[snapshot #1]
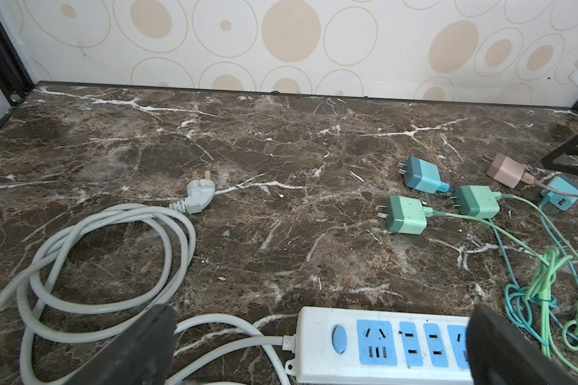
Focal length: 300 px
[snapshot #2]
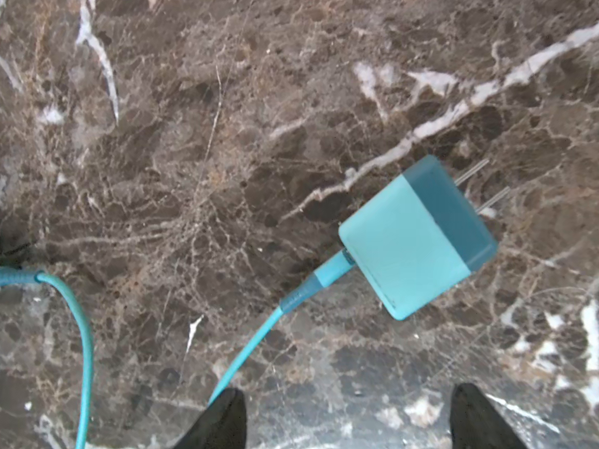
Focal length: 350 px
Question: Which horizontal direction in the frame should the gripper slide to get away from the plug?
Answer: Left

